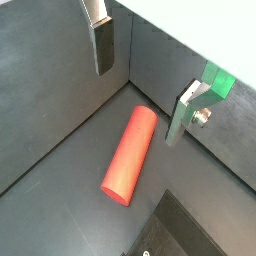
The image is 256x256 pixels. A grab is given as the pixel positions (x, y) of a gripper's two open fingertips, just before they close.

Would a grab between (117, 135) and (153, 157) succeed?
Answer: Yes

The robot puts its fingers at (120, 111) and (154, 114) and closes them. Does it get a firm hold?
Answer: No

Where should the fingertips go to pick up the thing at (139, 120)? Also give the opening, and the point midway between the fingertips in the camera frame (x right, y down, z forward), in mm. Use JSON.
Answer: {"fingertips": [[115, 144], [149, 162]], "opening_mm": 74, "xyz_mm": [14, 36, 312]}

